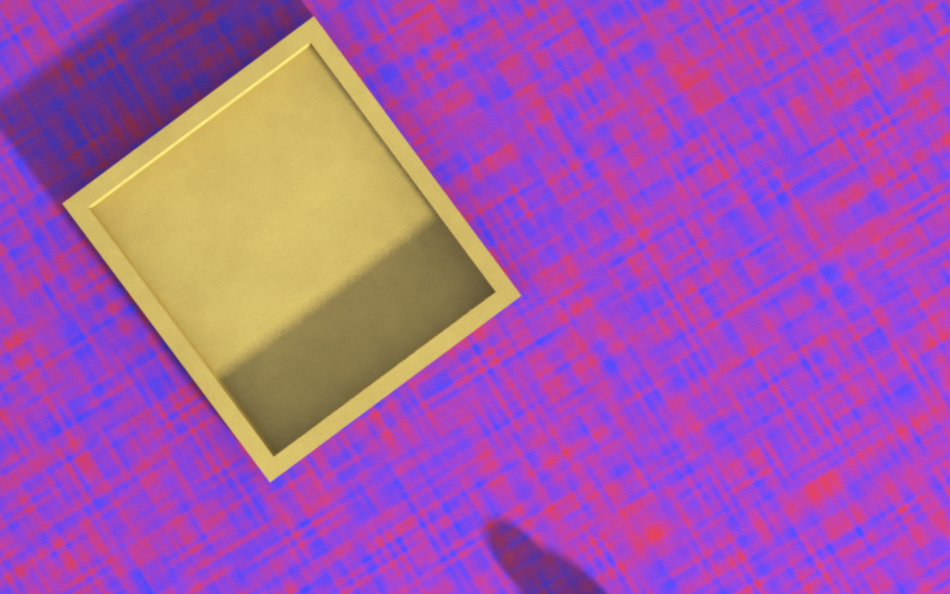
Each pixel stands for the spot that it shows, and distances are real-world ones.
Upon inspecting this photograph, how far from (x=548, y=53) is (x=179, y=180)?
0.420ft

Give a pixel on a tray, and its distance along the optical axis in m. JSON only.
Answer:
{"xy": [292, 249], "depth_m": 1.230}

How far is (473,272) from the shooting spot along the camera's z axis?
1.231 metres

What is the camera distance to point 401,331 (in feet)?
4.039

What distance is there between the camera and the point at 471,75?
1232 millimetres

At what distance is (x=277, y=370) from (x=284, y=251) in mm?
39

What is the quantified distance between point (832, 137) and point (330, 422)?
18.9 centimetres

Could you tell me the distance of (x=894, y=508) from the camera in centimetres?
123.6

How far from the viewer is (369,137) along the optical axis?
1.230 metres

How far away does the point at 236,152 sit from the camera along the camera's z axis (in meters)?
1.230

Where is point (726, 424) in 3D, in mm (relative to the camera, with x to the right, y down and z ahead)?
(83, 42, 1235)

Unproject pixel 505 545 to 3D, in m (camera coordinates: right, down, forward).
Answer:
(0.010, 0.082, 1.236)

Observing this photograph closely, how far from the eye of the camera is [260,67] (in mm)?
1215

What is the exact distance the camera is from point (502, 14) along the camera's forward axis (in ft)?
4.041

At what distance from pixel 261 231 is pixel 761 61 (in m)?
0.173
